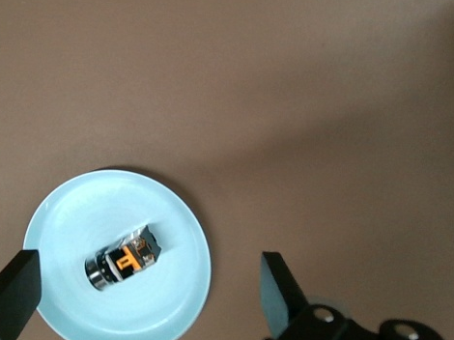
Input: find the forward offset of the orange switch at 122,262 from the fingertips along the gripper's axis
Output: The orange switch at 122,262: 171mm.
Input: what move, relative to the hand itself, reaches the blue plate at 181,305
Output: Should be 17mm right, 127mm down and 191mm forward.
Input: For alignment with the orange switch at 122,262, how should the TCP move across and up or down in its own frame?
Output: The gripper should go 37mm left and 73mm down.
